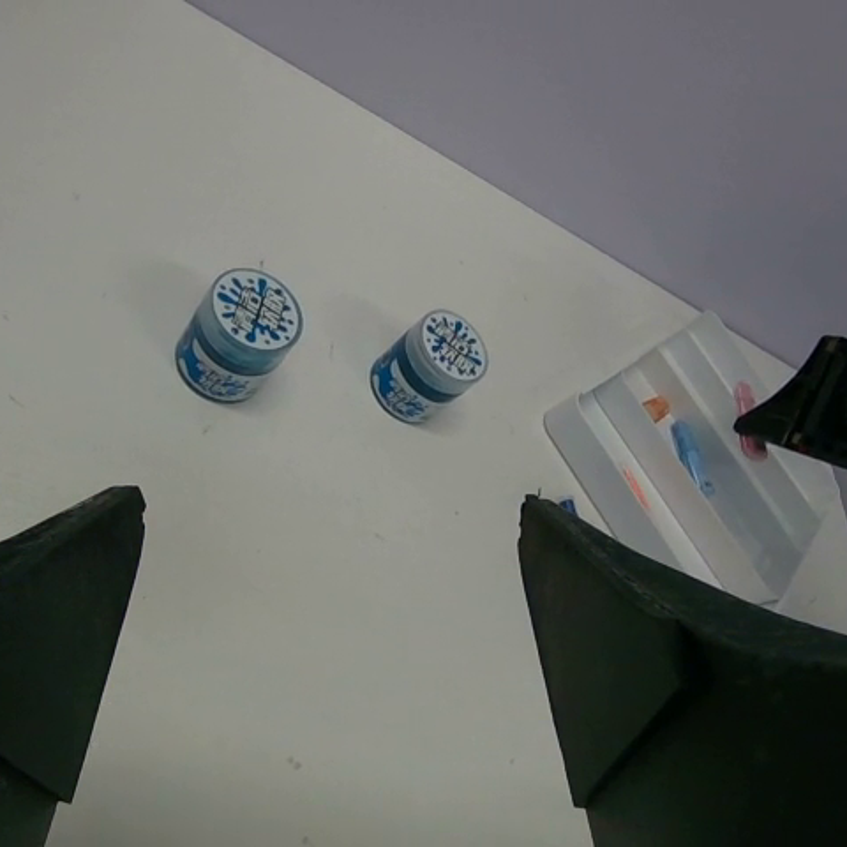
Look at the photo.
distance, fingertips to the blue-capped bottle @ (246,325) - 29.5 cm
